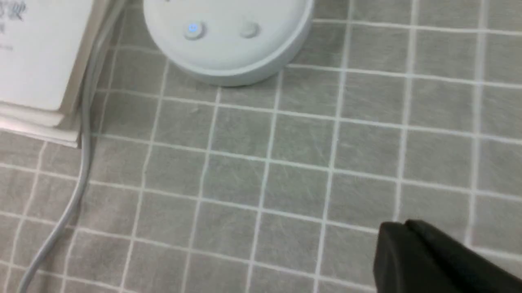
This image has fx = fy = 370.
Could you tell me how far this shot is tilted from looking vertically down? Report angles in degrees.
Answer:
About 14 deg
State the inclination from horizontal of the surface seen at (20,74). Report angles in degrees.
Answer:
About 1 deg
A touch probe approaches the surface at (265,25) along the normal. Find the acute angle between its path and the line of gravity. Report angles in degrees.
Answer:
About 2 deg
